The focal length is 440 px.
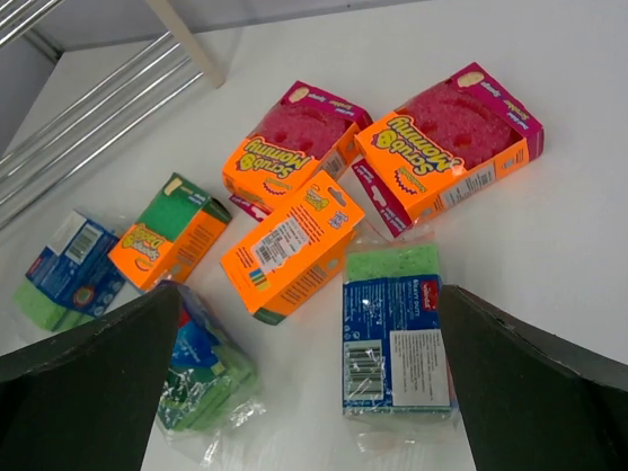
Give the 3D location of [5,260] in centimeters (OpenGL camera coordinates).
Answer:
(-43.5, -3.6, -62.0)

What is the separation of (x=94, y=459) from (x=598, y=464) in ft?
0.317

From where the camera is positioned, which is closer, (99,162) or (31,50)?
(99,162)

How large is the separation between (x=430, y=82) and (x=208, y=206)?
273 mm

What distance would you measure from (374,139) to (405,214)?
0.253 feet

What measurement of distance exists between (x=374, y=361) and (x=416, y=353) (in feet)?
0.096

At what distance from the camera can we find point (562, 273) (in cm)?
34.5

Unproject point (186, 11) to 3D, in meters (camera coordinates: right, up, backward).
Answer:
(-0.202, 0.356, -0.698)

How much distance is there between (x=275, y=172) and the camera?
0.445 metres

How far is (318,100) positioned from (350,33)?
0.154m

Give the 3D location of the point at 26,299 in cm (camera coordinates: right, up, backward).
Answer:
(-31.1, -6.9, -47.6)

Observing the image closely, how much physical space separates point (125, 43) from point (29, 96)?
232mm

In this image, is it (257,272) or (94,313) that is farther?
(94,313)

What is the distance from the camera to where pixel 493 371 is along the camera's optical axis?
10.3cm

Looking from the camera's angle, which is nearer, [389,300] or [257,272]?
[389,300]

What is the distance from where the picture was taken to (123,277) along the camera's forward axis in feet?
1.656

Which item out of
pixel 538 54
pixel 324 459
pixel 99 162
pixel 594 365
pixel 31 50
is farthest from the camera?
pixel 31 50

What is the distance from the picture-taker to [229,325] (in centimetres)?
43.7

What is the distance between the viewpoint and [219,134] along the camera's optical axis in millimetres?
567

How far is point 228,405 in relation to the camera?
0.361 metres

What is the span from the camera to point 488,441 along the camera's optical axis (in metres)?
0.106

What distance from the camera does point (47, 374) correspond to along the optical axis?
0.080 m

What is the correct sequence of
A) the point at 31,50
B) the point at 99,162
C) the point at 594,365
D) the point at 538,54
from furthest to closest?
the point at 31,50 > the point at 99,162 > the point at 538,54 > the point at 594,365
